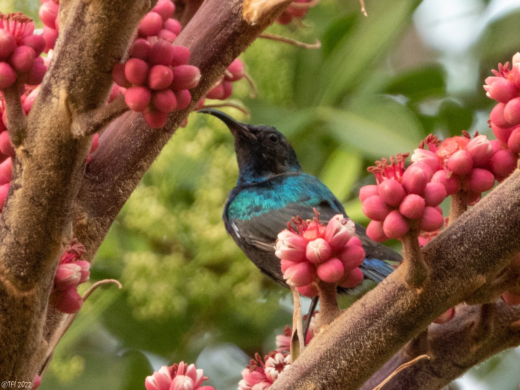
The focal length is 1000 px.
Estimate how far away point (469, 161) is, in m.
0.340
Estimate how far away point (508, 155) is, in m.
0.344
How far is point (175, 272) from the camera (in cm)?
44.9
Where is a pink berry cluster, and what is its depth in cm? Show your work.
Pixel: (320, 254)
Opposite edges: (276, 255), (364, 253)
Apparent span = √((364 - 276)² + (255 - 253)²) = 88 px
Actual span ≈ 2.9 cm
Depth = focal length × actual span / apparent span = 1000 × 2.9 / 88 = 33.0 cm
